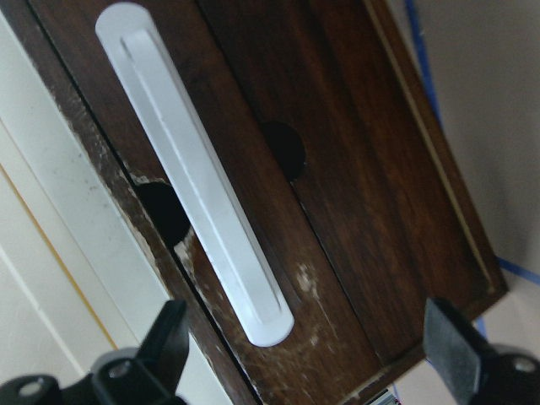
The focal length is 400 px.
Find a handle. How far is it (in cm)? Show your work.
Location: (132, 42)
Edge pixels: (172, 185), (219, 161)
Apparent size = sqrt((219 - 172)**2 + (185 - 161)**2) = 53 px
True size ~ 2.7 cm
Distance from the camera = focal length * true size / apparent size = 400 * 2.7 / 53 = 20.4 cm
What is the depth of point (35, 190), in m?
0.209
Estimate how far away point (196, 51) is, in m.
0.225
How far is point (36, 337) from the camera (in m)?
0.213
